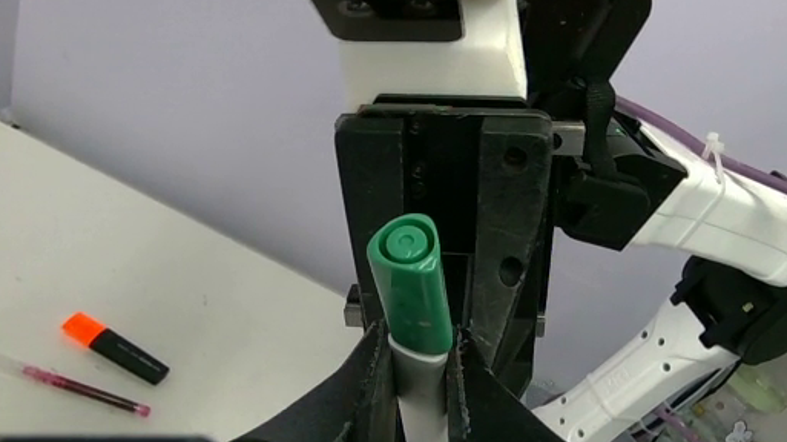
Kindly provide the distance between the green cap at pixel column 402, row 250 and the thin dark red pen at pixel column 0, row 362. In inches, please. 23.3 in
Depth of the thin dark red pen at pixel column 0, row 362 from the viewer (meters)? 0.535 m
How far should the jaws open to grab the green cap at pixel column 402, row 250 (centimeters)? 1.2 cm
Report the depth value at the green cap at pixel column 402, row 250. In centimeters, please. 10.6 cm
